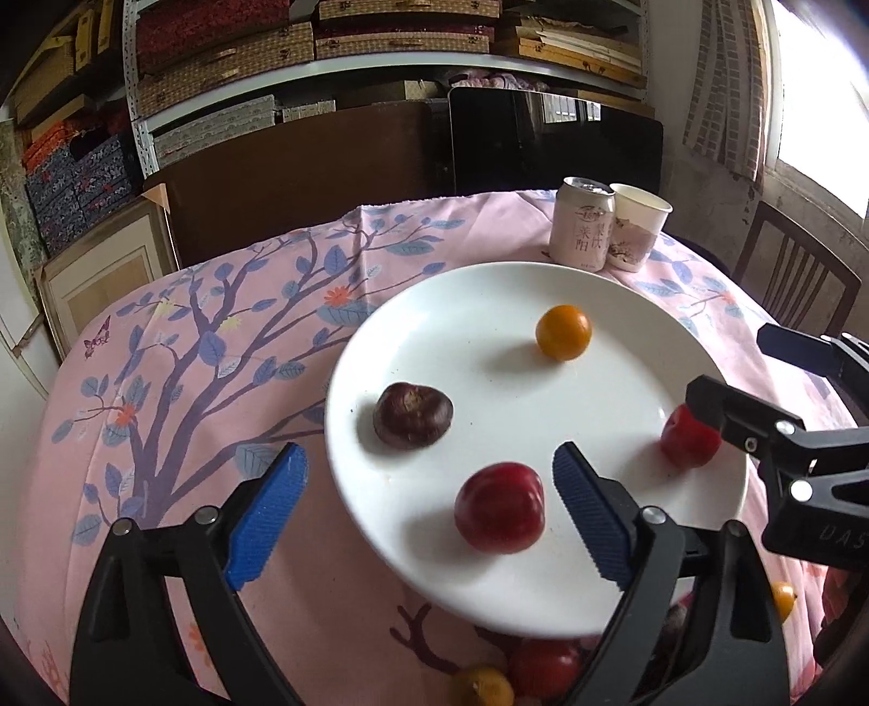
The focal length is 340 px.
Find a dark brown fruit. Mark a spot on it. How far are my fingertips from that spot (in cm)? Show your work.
Where the fingertips would meet: pixel (429, 445), depth ≈ 13.1 cm
Dark brown fruit: pixel (411, 415), depth ≈ 17.0 cm
Ahead = object depth - fingertip depth = 17.0 - 13.1 = 3.9 cm
Right of the fingertips ≈ -0.9 cm
Down from the fingertips ≈ -0.5 cm
Distance = √(ahead² + right² + down²) = √(3.9² + (-0.9)² + (-0.5)²) = 4.0 cm
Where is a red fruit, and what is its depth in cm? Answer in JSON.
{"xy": [499, 513], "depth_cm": 11.6}
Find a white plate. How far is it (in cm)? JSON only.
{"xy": [460, 332], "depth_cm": 24.1}
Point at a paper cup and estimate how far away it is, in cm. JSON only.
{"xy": [641, 212], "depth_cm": 26.3}
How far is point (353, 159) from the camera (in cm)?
83.2
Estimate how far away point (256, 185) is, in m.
0.776
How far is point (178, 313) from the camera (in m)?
0.290
